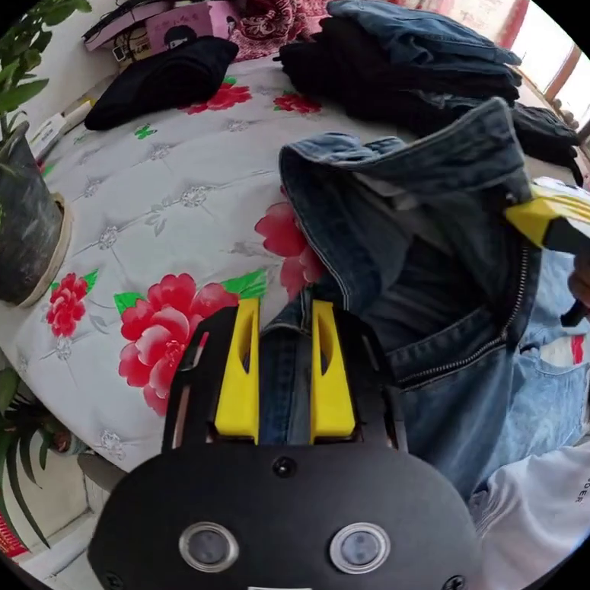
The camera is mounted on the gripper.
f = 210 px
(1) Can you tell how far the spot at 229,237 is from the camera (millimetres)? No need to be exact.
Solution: Approximately 188 mm
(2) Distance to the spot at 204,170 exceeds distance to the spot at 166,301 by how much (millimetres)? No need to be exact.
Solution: Approximately 41 mm
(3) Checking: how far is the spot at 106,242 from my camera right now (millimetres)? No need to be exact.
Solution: Approximately 176 mm
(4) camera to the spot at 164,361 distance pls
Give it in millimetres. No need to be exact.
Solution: Approximately 151 mm
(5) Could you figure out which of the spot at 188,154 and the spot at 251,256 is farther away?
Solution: The spot at 188,154
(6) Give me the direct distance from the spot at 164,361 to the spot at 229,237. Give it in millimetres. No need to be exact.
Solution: Approximately 122 mm
